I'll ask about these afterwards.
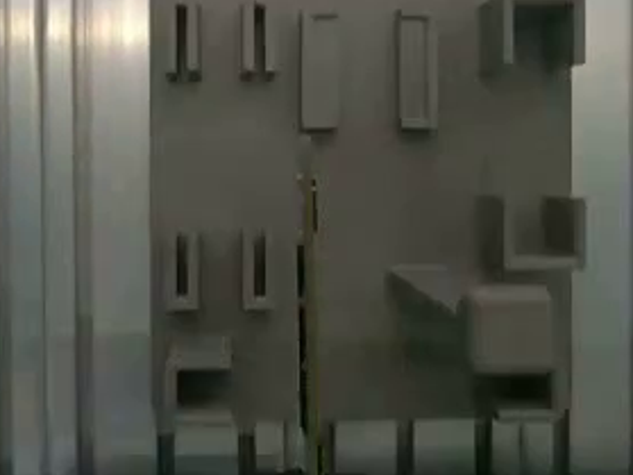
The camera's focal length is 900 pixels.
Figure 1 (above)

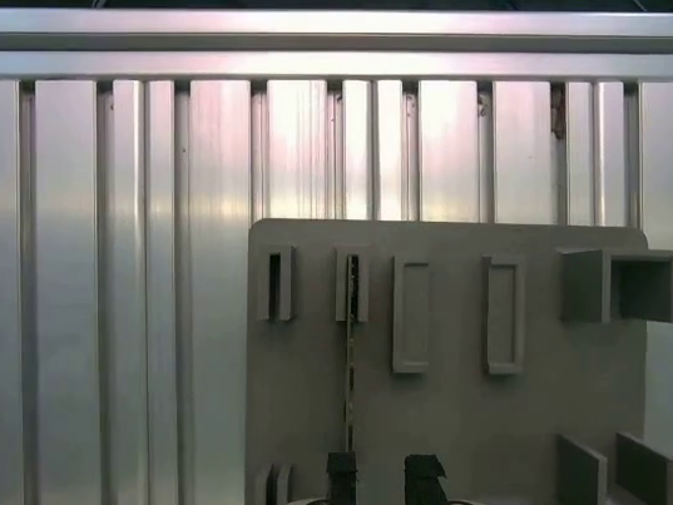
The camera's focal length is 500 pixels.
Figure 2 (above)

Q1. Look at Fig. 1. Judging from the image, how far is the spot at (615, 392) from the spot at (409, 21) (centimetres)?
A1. 21.2

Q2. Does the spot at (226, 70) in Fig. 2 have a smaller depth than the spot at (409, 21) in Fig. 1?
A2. Yes

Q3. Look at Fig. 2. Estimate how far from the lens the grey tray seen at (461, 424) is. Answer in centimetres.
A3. 24.7

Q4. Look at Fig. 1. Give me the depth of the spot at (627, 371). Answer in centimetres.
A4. 46.8

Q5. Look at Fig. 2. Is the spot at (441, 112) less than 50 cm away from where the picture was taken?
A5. Yes

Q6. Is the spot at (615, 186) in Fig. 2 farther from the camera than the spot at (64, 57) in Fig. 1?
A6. No

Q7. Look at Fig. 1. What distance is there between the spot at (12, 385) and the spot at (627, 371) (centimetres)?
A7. 30.6

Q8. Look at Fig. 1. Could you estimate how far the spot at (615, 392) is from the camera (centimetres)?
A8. 46.8

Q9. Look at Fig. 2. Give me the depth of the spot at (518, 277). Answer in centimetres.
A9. 24.1

